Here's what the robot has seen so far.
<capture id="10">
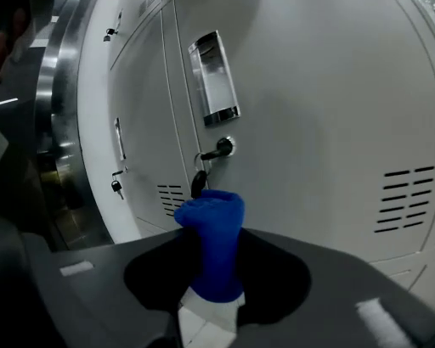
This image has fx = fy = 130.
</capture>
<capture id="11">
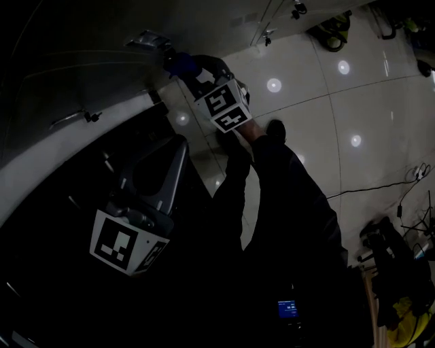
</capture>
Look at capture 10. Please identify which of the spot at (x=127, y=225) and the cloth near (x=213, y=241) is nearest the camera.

The cloth near (x=213, y=241).

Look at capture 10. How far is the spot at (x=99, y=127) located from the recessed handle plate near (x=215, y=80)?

39.1 centimetres.

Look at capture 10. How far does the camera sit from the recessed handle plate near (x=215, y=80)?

11.6 centimetres.

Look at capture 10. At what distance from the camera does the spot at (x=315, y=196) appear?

9.8 centimetres.

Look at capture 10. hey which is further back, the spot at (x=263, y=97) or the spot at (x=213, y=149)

The spot at (x=213, y=149).

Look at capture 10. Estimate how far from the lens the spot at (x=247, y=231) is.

8.8 centimetres.

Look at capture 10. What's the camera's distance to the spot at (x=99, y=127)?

28.8 centimetres.

